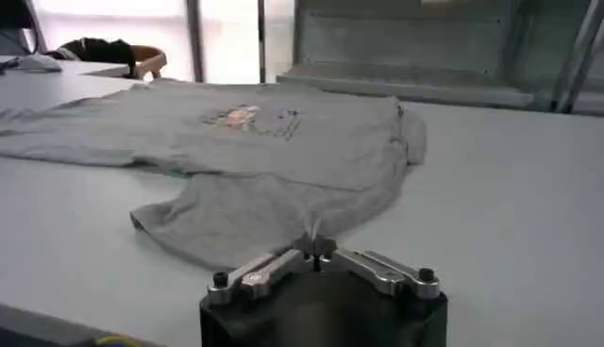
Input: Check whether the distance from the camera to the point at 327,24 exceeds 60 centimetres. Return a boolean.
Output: true
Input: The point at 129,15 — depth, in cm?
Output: 190.5 centimetres or so.
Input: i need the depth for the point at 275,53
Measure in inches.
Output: Looks like 69.3 inches.
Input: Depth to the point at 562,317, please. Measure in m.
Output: I'd say 0.178 metres.
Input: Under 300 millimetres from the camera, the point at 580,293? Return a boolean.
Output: true
